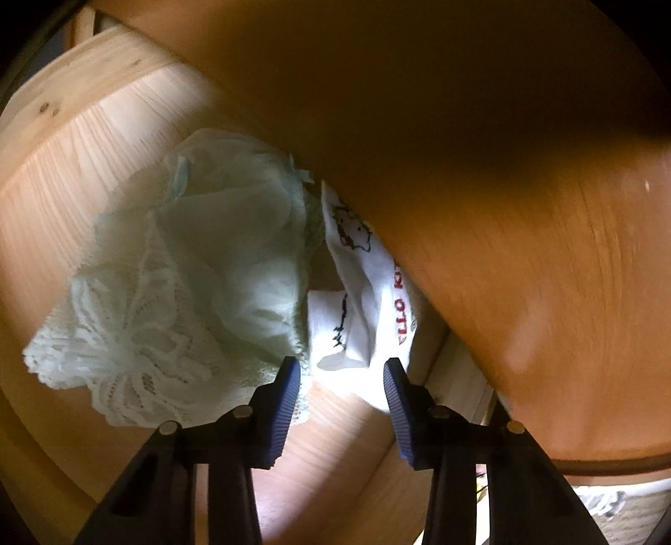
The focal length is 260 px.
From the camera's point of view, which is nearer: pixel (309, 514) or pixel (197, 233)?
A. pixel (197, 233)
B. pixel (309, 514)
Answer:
A. pixel (197, 233)
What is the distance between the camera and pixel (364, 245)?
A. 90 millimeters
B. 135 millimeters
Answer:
B. 135 millimeters
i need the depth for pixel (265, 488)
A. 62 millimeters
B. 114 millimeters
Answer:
B. 114 millimeters
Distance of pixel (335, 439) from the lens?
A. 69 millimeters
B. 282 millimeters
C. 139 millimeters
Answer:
C. 139 millimeters
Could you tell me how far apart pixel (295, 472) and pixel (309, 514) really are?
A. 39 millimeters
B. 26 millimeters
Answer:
A. 39 millimeters
